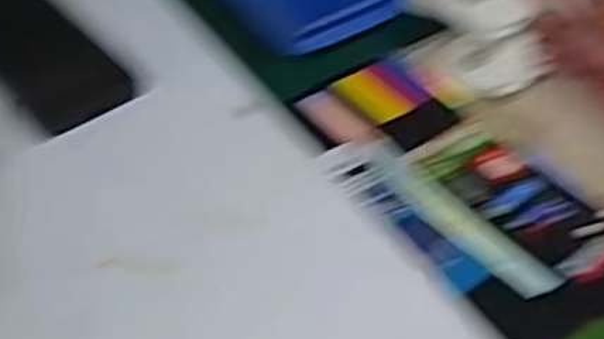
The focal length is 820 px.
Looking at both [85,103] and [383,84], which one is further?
[383,84]

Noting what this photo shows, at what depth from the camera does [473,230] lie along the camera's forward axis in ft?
1.569

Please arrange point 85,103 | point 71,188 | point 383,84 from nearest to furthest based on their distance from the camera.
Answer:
point 71,188, point 85,103, point 383,84

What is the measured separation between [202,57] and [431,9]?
0.162 meters

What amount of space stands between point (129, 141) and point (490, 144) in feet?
0.757

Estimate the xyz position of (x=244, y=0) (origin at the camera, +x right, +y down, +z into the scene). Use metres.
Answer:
(-0.045, -0.132, 0.638)

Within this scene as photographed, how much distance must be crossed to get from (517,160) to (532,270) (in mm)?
87

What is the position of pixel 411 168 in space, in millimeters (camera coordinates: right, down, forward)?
(68, -1, 509)

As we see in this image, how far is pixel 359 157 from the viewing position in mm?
518

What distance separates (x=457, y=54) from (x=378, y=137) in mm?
86

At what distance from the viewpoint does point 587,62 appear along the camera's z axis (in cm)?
55.0

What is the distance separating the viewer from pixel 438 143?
532 mm

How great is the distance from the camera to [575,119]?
1.765ft

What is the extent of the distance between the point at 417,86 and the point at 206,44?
0.148 m

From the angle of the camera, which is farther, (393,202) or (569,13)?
(569,13)

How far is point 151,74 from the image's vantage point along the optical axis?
1.751ft

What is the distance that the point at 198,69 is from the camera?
537 millimetres

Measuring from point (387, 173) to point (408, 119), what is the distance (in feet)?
0.175

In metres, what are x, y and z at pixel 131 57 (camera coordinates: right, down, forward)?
(-0.114, -0.075, 0.542)

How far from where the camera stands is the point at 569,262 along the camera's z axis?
46.6 centimetres

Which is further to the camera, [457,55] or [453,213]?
[457,55]

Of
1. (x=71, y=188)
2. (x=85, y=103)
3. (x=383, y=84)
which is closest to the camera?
(x=71, y=188)

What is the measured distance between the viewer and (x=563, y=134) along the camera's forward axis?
0.535 m
